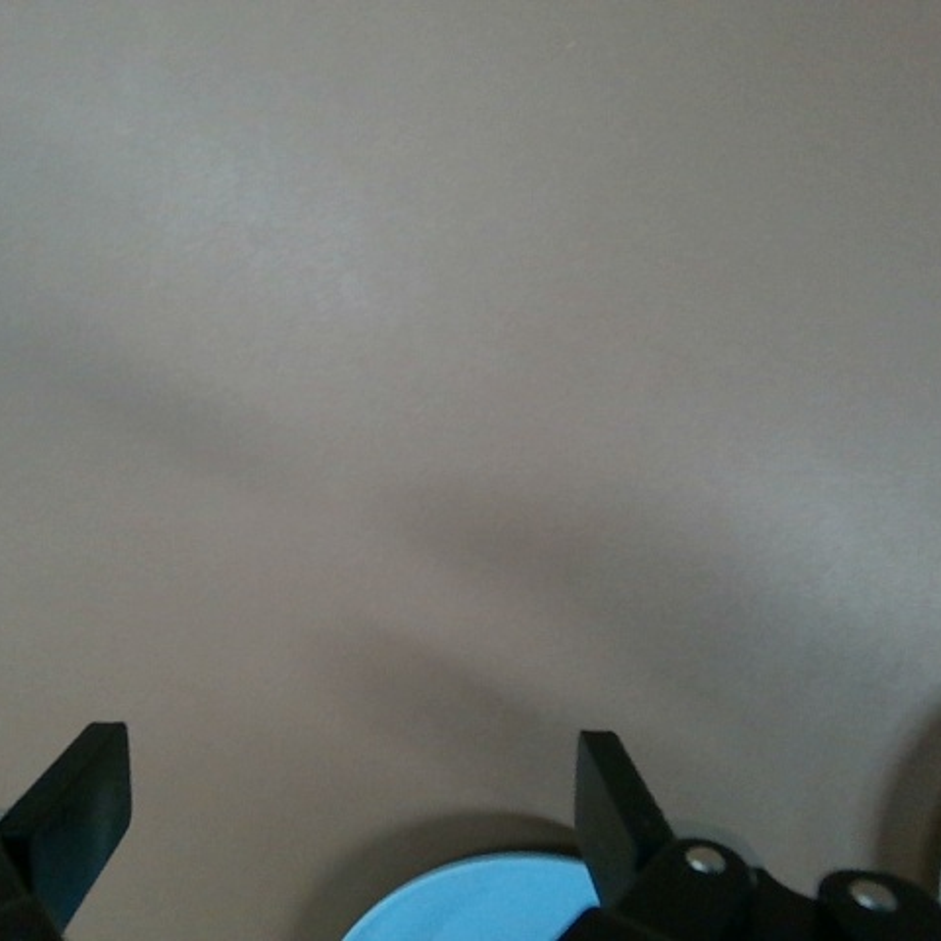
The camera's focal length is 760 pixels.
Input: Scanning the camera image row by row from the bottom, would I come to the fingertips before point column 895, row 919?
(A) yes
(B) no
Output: B
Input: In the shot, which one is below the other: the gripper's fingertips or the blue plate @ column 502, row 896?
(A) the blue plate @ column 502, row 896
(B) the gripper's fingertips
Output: A
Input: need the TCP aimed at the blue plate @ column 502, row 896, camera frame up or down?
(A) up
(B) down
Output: B
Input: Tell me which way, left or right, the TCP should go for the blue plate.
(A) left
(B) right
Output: B
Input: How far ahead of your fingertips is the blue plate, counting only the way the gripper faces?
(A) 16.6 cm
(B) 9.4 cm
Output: A
